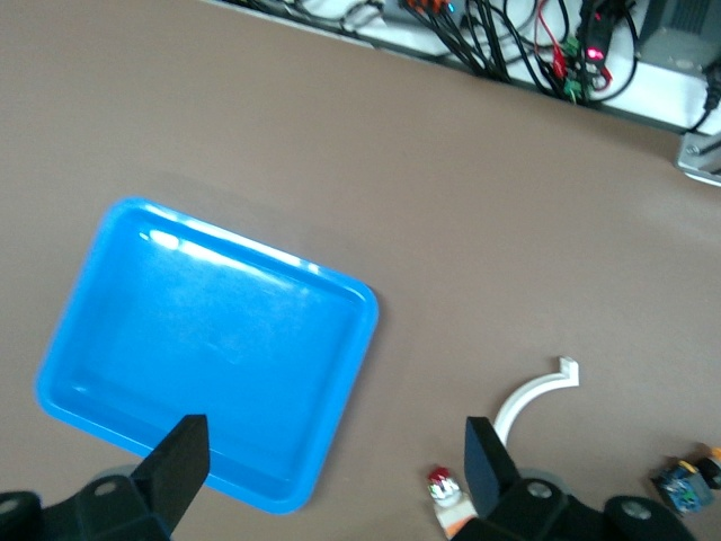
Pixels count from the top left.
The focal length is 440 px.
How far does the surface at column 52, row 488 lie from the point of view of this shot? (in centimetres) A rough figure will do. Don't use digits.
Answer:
fifty centimetres
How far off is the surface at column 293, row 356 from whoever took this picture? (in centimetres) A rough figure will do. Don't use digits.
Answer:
fifty centimetres
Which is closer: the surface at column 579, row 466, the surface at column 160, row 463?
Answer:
the surface at column 160, row 463
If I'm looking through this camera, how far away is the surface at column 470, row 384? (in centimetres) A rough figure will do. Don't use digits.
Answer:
forty-nine centimetres
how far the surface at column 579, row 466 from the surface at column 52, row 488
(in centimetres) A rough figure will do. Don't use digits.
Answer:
sixty centimetres
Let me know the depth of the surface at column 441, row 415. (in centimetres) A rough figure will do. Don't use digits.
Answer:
forty-nine centimetres
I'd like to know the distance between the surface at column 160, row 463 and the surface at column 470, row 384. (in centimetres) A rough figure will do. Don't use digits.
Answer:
forty-two centimetres
